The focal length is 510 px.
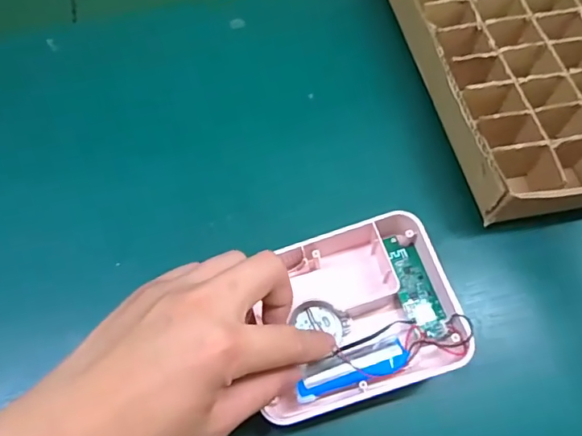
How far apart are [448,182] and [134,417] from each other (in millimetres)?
304

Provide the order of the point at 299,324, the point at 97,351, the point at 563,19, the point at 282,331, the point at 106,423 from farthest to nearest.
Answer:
1. the point at 563,19
2. the point at 299,324
3. the point at 282,331
4. the point at 97,351
5. the point at 106,423

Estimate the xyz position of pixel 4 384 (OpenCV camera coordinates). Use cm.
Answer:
(-19.1, 11.2, 32.7)

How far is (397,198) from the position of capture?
42.9 centimetres

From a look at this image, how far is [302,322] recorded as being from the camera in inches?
11.94

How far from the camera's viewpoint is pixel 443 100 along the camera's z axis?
0.385 metres

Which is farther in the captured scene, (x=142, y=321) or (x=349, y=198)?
(x=349, y=198)

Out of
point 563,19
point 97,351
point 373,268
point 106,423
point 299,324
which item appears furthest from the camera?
point 563,19

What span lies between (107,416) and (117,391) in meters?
0.011

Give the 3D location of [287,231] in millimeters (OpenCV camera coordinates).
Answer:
(-3, 11, 423)

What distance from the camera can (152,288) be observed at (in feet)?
0.840

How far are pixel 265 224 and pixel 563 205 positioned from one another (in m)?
0.217

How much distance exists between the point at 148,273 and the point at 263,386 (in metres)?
0.151

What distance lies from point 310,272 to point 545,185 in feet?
0.602

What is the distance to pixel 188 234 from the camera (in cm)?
40.6

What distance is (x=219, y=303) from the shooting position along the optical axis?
0.238 m

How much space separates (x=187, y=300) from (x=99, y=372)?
4.9cm

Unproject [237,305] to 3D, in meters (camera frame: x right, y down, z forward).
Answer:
(-0.026, 0.043, 0.245)

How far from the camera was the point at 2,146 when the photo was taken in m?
0.417

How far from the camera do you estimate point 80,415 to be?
8.16 inches

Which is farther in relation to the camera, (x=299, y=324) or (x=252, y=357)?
(x=299, y=324)

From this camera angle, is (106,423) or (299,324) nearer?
(106,423)

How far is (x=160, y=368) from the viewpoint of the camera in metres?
0.214
